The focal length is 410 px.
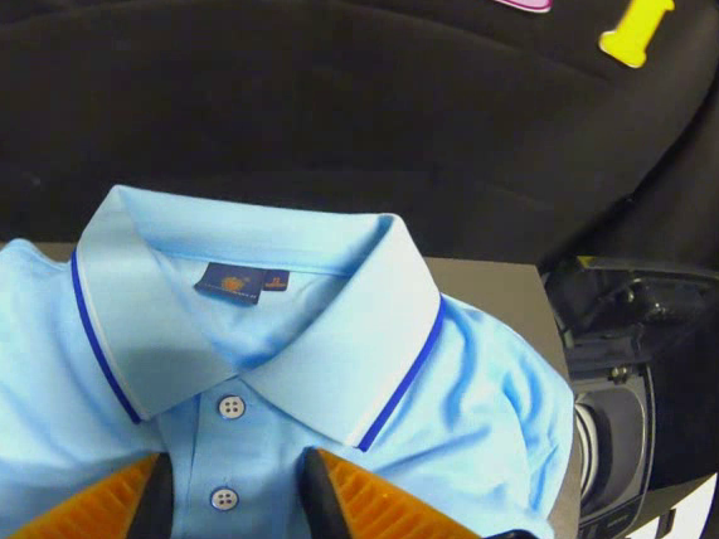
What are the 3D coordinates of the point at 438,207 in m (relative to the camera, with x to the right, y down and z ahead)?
(0.184, -0.158, 0.894)

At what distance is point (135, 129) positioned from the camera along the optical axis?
0.55m

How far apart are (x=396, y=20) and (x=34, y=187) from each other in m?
0.72

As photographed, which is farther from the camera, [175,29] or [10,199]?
[10,199]

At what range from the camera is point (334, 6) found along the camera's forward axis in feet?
1.47

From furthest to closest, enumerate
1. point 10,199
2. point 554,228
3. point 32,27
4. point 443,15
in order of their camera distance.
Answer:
point 554,228 > point 10,199 > point 443,15 > point 32,27

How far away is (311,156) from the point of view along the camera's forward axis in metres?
0.70

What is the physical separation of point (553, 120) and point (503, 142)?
0.13 meters

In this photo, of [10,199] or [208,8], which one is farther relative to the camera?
[10,199]

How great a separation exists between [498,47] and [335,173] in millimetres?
418

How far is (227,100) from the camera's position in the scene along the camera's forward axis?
554 mm

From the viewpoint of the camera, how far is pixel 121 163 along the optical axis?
60.0cm

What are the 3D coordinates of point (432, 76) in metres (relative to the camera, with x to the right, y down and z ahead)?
(0.142, -0.354, 0.584)

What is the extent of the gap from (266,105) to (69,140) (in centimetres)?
33.9

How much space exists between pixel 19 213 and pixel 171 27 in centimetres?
56.1

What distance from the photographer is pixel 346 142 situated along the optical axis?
68.8 cm

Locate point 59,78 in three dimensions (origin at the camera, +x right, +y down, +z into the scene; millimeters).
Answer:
(-406, -340, 408)

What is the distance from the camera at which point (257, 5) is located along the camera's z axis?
42.0cm

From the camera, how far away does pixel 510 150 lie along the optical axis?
76.4 cm

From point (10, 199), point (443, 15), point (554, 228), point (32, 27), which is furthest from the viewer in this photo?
point (554, 228)

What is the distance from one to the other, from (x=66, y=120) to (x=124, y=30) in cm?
21.0

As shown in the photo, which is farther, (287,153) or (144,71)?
(287,153)

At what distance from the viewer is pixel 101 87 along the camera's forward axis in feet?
1.49
